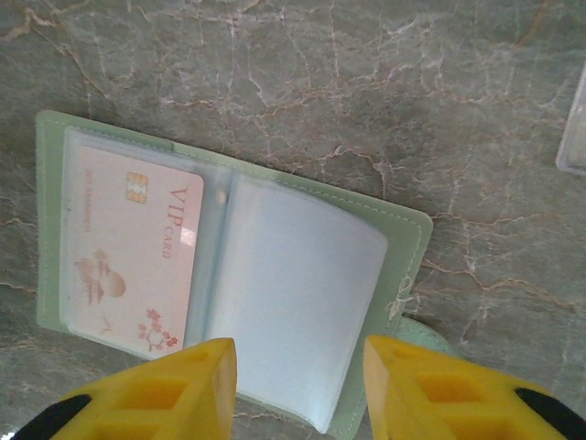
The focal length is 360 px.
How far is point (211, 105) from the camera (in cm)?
13.6
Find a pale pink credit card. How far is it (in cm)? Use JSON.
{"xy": [129, 233], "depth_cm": 14.9}
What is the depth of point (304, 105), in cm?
12.8
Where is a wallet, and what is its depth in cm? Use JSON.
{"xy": [176, 245], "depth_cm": 14.8}
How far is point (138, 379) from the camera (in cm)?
7.0
